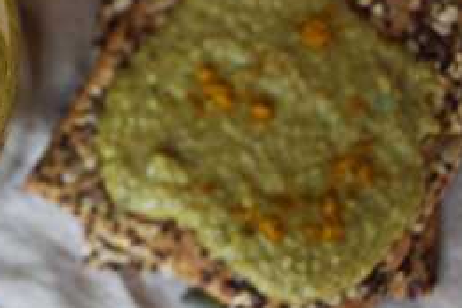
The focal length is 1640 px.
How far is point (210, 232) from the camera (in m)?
0.388
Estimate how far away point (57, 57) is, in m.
0.416
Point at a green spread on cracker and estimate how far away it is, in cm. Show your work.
Pixel: (270, 129)
Opposite edges: (171, 15), (384, 257)
Apparent span = √((384 − 171)² + (257 − 15)²) = 322 px
Actual span ≈ 7.7 cm
Distance = focal length × actual span / apparent span = 1640 × 7.7 / 322 = 39.2 cm
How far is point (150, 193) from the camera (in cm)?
39.2
